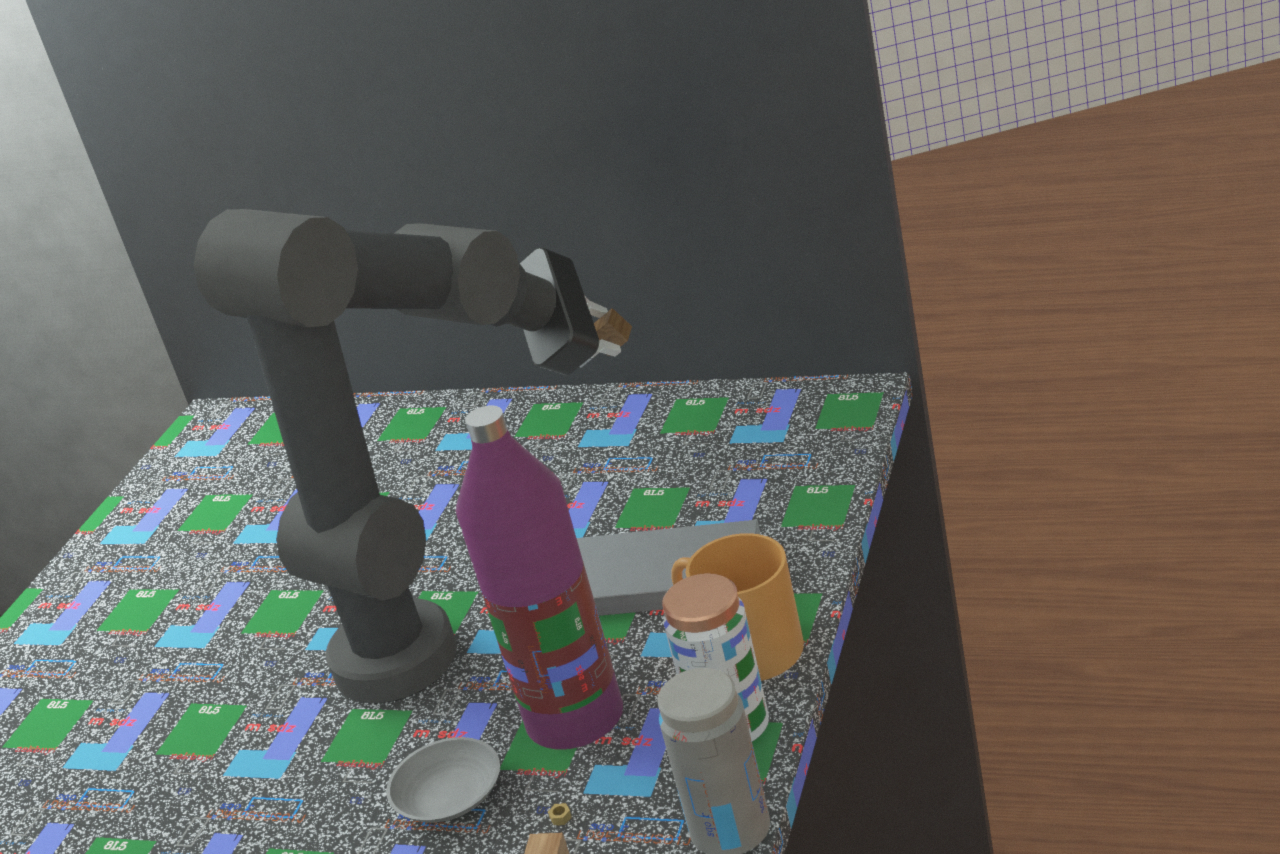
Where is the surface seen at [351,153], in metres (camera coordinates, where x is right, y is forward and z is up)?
(-0.320, 1.936, 0.303)

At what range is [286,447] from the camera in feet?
4.936

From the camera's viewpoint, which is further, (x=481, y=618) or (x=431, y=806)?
(x=481, y=618)

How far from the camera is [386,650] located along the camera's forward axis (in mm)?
1593

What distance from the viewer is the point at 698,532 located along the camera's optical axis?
5.518ft

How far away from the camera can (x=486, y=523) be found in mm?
1374

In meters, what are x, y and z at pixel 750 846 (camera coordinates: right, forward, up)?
(0.084, 1.335, -0.321)

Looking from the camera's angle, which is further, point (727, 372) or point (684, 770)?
point (727, 372)

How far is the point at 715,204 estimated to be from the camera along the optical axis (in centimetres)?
184.5

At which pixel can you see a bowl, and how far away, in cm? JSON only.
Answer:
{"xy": [443, 779], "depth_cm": 148.4}

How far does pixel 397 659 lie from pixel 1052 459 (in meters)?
1.903

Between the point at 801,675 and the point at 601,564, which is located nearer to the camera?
the point at 801,675

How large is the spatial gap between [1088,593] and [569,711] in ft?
5.293

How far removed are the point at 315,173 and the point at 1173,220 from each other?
2484 millimetres

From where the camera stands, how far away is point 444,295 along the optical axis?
1632 mm

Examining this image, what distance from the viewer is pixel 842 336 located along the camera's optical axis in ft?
6.207

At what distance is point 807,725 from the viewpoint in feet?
4.766

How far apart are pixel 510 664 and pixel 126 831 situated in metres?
0.377

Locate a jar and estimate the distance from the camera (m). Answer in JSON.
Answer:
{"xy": [715, 638], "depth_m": 1.379}
